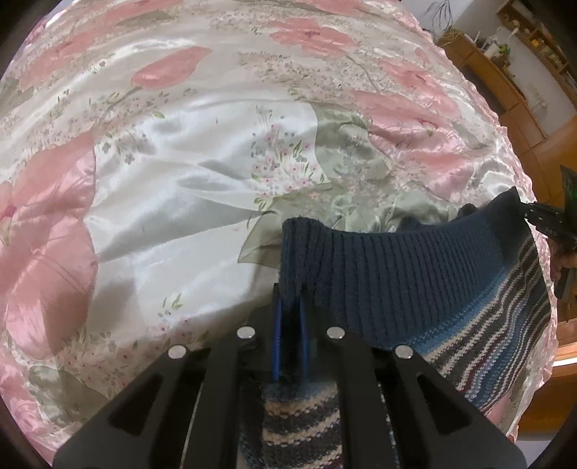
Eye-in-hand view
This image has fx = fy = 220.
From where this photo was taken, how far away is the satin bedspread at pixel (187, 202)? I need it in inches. Roughly 4.8 in.
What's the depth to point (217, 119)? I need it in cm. Roughly 13.2 cm.
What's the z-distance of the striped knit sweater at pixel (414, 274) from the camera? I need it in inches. Roughly 6.1 in.
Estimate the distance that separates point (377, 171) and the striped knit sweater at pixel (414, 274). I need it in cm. Roughly 9.9 cm.
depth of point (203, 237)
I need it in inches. Roughly 5.0 in.
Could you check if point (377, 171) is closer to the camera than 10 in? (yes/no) Yes.
